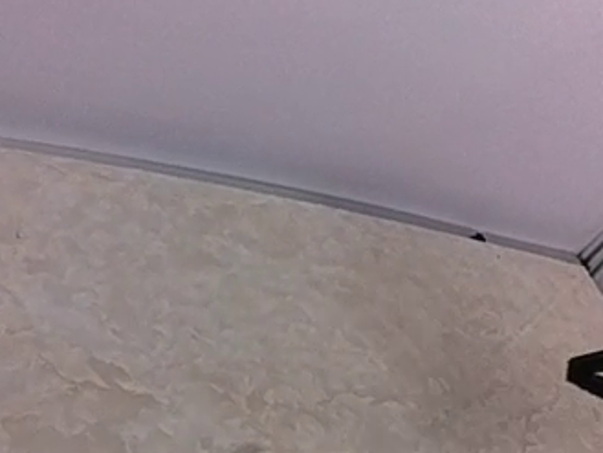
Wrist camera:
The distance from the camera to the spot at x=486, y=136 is 26.3 in.
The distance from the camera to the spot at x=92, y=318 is 15.6 in.
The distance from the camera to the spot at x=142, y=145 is 21.9 in.
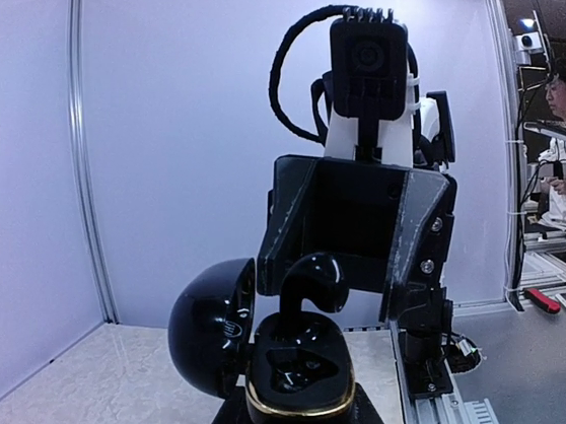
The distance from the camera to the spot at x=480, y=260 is 27.6 in.
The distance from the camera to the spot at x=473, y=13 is 24.2 in.
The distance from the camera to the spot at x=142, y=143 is 31.6 in.
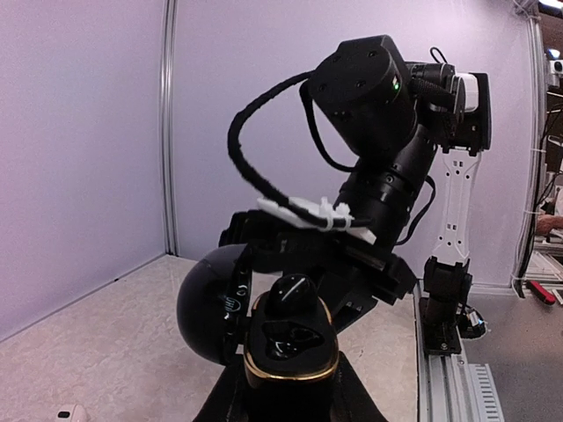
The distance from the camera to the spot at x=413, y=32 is 24.3 in.
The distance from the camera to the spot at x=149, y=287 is 27.2 in.
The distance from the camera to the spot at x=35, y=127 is 19.1 in.
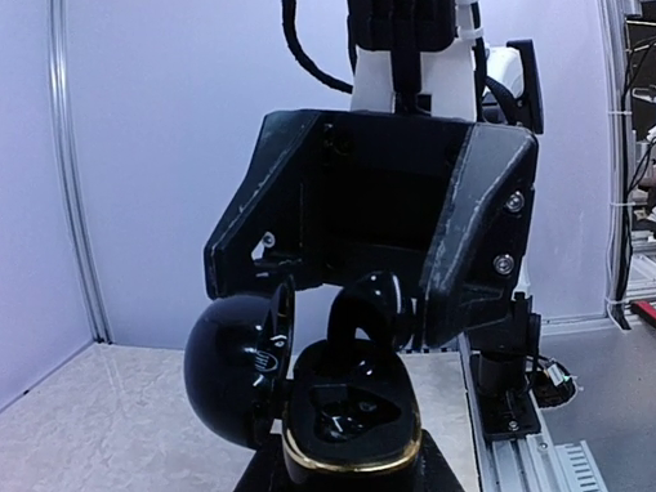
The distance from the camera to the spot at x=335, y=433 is 2.7 in.
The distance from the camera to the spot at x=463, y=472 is 17.1 in.
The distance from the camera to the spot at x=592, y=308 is 28.3 in.
